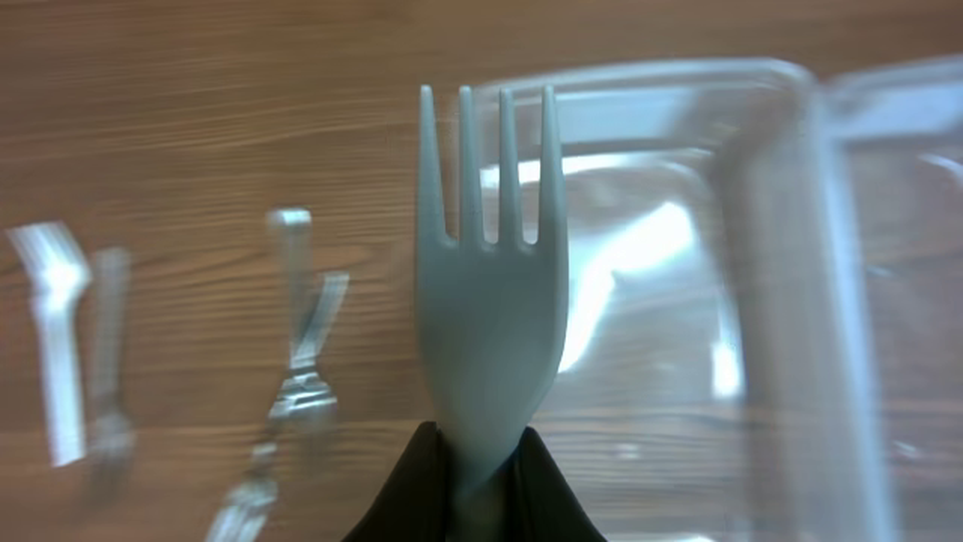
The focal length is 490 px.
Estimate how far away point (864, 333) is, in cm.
33.2
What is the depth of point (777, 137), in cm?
34.8
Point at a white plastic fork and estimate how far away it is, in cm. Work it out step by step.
Location: (48, 249)
Endpoints: (44, 223), (84, 438)
Size in pixels = √((84 - 44)² + (438 - 223)²) = 219 px
Actual size ≈ 16.0 cm
Depth = focal length · actual size / size in pixels = 490 · 16.0 / 219 = 35.8 cm
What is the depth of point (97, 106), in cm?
36.8
